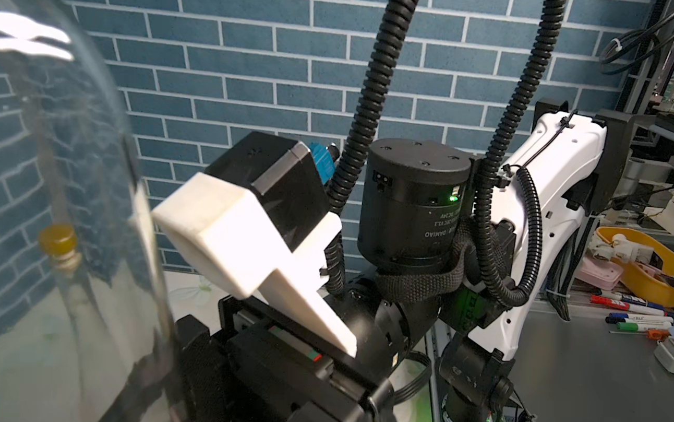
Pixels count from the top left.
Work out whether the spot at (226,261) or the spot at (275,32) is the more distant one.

The spot at (275,32)

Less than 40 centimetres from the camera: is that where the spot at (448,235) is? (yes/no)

Yes

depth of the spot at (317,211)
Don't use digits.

Thirteen centimetres

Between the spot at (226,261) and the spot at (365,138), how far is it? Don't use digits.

Six centimetres

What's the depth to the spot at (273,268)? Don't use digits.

Eleven centimetres

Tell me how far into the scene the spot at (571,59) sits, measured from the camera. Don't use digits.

Fifty-five centimetres

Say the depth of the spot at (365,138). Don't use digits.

Thirteen centimetres

